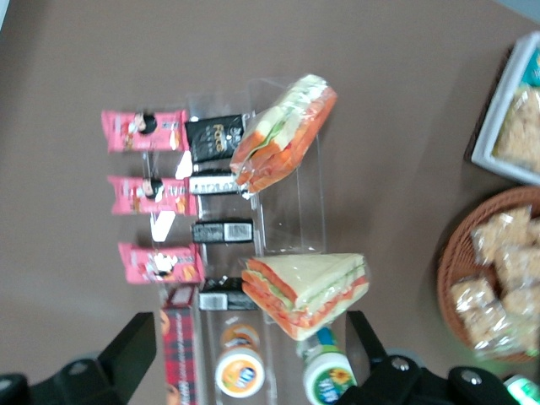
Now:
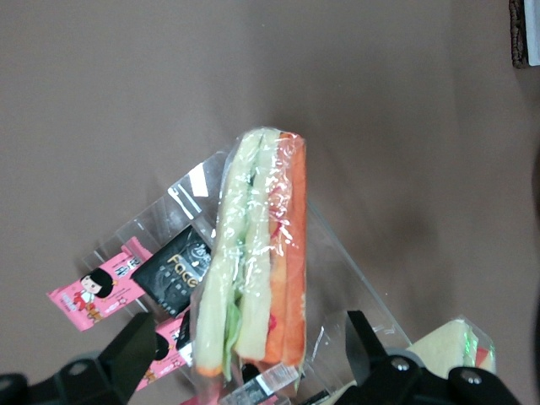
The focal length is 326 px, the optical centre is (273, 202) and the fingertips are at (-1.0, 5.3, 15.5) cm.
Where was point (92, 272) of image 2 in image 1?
[146, 114]
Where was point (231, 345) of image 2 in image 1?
[272, 135]
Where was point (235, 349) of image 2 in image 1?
[274, 139]
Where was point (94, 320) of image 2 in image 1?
[126, 147]
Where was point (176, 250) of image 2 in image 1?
[223, 122]
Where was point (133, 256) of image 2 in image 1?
[179, 119]
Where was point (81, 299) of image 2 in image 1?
[127, 127]
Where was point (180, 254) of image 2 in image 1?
[223, 126]
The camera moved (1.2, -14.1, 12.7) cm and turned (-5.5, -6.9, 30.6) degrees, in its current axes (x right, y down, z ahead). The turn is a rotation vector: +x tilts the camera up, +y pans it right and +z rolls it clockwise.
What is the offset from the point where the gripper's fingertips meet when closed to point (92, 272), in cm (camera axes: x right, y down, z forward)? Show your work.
Match in image 1: (146, 114)
Lens distortion: small
Without the rotation = (146, 114) rotated by (5.5, 6.9, -30.6) degrees = (152, 152)
Shift in y = 152 - 272 = -120 px
Pixels from centre = 152 - 202 = -50 px
Depth = (focal length * move down - pixels from centre * move ahead) / shift = (326 * (-14.1) - (-50) * 12.7) / (-120) = (-4596.6 - (-635)) / (-120) = -3961.6 / (-120) = 33.0 cm
Right of the camera ≈ -18.5 cm
Down from the camera ≈ 7.2 cm
Offset = (right, down, depth) - fingertips = (-18.5, 7.2, 33.0) - (-1.0, 5.3, 15.5) = (-17.5, 1.9, 17.5) cm
Between the fingers? no
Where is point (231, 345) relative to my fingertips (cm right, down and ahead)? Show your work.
Match in image 1: (272, 135)
Lens distortion: small
Without the rotation = (272, 135) rotated by (5.5, 6.9, -30.6) degrees = (267, 103)
Shift in y = 103 - 345 = -242 px
Pixels from centre = 103 - 202 = -99 px
Depth = (focal length * move down - pixels from centre * move ahead) / shift = (326 * (-14.1) - (-99) * 12.7) / (-242) = (-4596.6 - (-1257.3)) / (-242) = -3339.3 / (-242) = 13.8 cm
Right of the camera = (x - centre x) * depth / focal length = (231 - 273) * 13.8 / 326 = -1.8 cm
Down from the camera = (y - centre y) * depth / focal length = (345 - 202) * 13.8 / 326 = 6.1 cm
Offset = (right, down, depth) - fingertips = (-1.8, 6.1, 13.8) - (-1.0, 5.3, 15.5) = (-0.8, 0.8, -1.7) cm
Between the fingers? yes
